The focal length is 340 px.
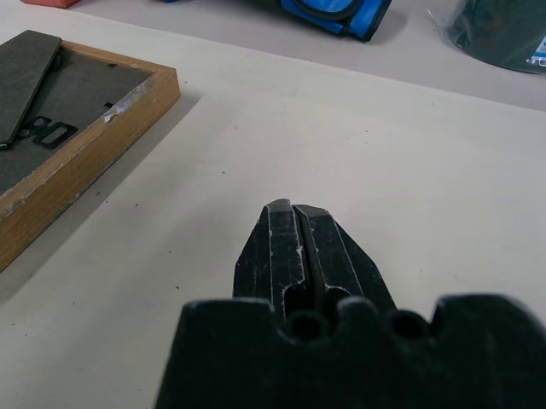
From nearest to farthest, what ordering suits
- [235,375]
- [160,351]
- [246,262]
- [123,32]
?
1. [235,375]
2. [246,262]
3. [160,351]
4. [123,32]

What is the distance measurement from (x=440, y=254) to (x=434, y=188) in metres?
0.04

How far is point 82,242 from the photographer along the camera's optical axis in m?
0.15

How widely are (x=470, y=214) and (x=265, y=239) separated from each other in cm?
12.5

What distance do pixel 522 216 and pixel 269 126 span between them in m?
0.14

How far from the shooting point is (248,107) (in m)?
0.21

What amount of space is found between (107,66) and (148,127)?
0.161 ft

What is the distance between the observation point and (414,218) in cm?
15.4

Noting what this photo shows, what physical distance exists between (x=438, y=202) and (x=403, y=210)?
0.02m

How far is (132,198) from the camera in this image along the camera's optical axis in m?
0.16

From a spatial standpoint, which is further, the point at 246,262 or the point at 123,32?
the point at 123,32

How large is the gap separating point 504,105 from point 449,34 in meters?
0.07

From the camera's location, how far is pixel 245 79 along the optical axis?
228mm

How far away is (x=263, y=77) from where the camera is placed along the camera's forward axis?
0.23 meters

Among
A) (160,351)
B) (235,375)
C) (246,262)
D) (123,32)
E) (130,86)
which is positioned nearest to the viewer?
(235,375)

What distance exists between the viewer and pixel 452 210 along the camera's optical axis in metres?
0.16

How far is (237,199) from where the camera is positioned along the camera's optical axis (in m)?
0.16

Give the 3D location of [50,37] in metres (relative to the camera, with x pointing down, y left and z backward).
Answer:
(-0.106, 0.138, -0.211)

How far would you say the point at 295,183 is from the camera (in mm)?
167

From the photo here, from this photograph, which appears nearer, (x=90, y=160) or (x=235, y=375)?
(x=235, y=375)

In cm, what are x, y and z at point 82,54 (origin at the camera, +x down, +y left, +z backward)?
(-9.4, 11.6, -20.8)

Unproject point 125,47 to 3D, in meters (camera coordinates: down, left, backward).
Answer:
(-0.118, 0.107, -0.250)
